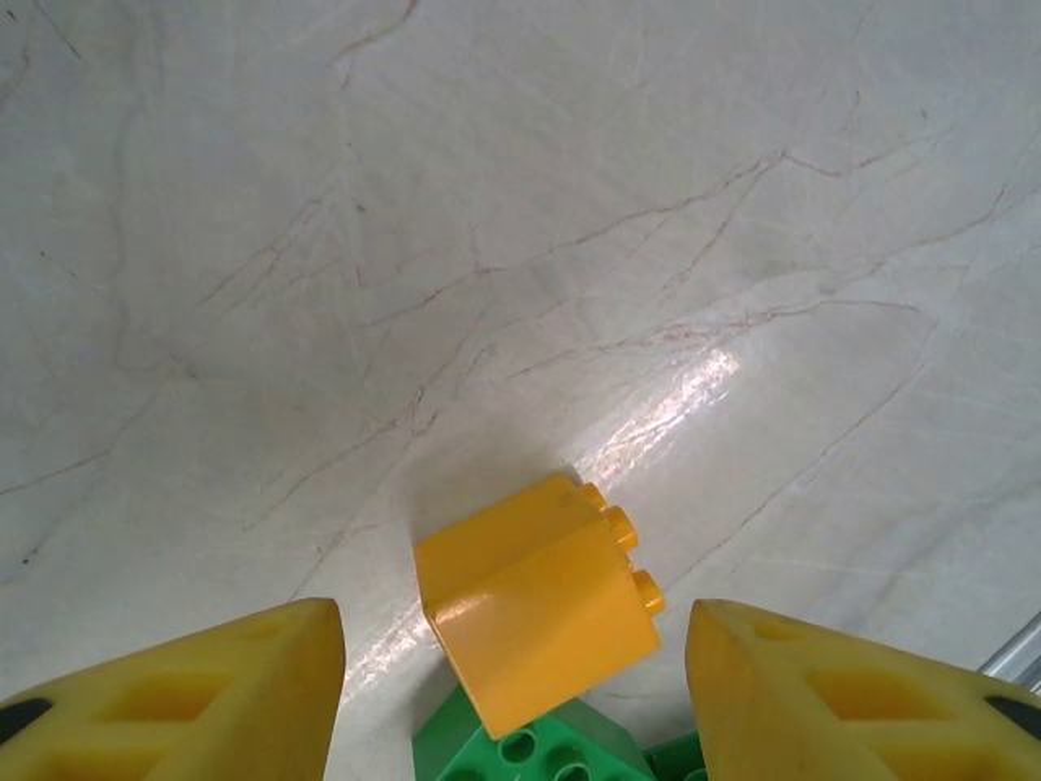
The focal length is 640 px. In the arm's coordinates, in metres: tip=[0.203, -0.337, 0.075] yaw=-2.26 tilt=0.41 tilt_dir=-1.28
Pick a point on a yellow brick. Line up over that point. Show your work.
Yellow brick: pixel (537, 602)
Going straight down, the gripper lands at: (477, 556)
Error right in the image ≈ 0.010 m
Error up in the image ≈ -0.007 m
Image right, in the arm's axes = (cos(yaw), sin(yaw)) = (cos(-2.26), sin(-2.26)) = (-0.636, -0.772)
Image up, in the arm's axes = (-sin(yaw), cos(yaw)) = (0.772, -0.636)
Move = error right * image right + error up * image up = 0.010 * (-0.636, -0.772) + (-0.007) * (0.772, -0.636) = (-0.012, -0.003) m
Target = tip + move = (0.203, -0.337) + (-0.012, -0.003) = (0.191, -0.340) m
Distance to move = sqrt((-0.012)^2 + (-0.003)^2) = 0.012 m
Lined up before the move (within 0.02 m)? 0.012 < 0.02, so yes
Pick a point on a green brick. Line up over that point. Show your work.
Green brick: pixel (521, 750)
Going straight down, the gripper lands at: (477, 556)
Error right in the image ≈ 0.011 m
Error up in the image ≈ -0.049 m
Image right, in the arm's axes = (cos(yaw), sin(yaw)) = (cos(-2.26), sin(-2.26)) = (-0.636, -0.772)
Image up, in the arm's axes = (-sin(yaw), cos(yaw)) = (0.772, -0.636)
Move = error right * image right + error up * image up = 0.011 * (-0.636, -0.772) + (-0.049) * (0.772, -0.636) = (-0.045, 0.023) m
Target = tip + move = (0.203, -0.337) + (-0.045, 0.023) = (0.158, -0.314) m
Distance to move = sqrt((-0.045)^2 + 0.023^2) = 0.051 m
Lined up before the move (within 0.02 m)? 0.051 >= 0.02, so no
